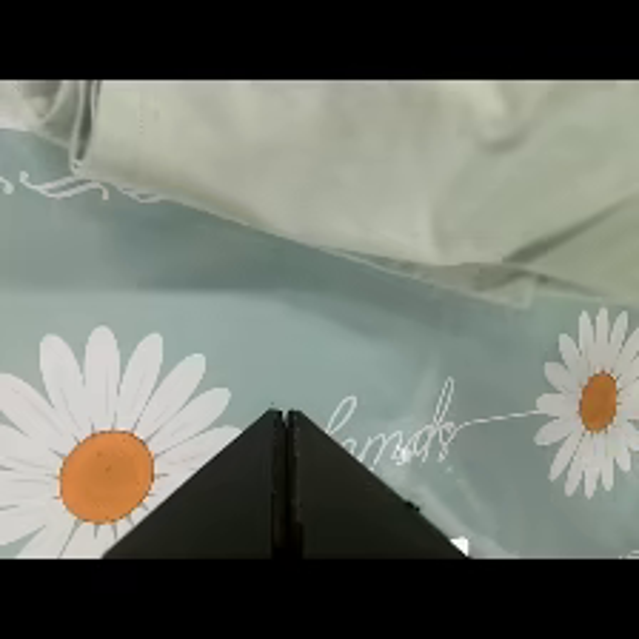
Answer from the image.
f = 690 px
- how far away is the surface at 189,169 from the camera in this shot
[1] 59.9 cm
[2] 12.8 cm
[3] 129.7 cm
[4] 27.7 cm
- [4] 27.7 cm
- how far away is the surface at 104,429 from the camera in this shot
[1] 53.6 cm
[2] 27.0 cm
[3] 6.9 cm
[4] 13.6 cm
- [2] 27.0 cm
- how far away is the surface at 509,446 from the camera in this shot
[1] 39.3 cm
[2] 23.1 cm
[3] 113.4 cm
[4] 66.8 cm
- [1] 39.3 cm
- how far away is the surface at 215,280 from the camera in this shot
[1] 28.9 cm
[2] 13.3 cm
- [1] 28.9 cm
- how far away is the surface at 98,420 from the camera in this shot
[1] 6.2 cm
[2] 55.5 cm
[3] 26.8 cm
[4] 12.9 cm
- [3] 26.8 cm
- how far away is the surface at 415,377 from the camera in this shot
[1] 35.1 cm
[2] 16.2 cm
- [1] 35.1 cm
